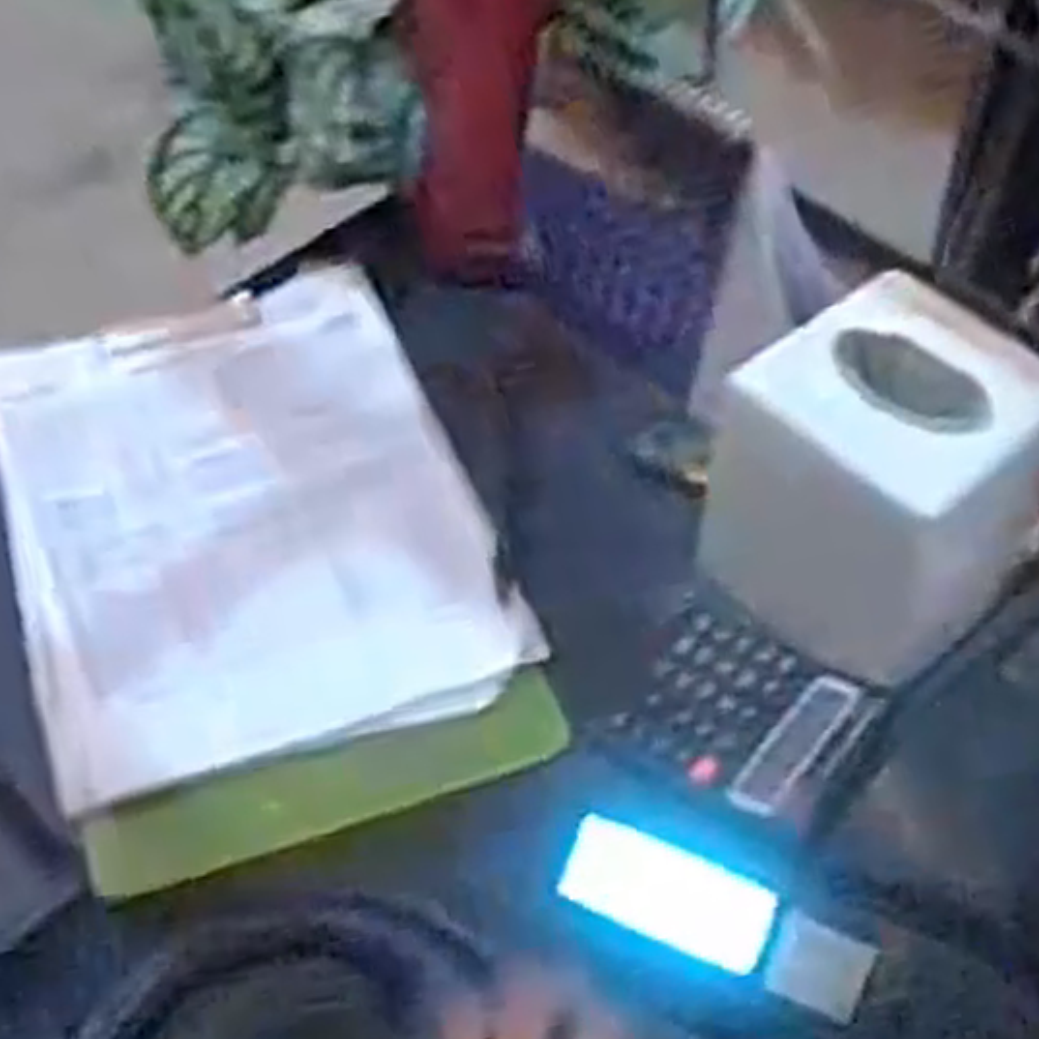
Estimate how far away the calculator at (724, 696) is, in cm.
71.4
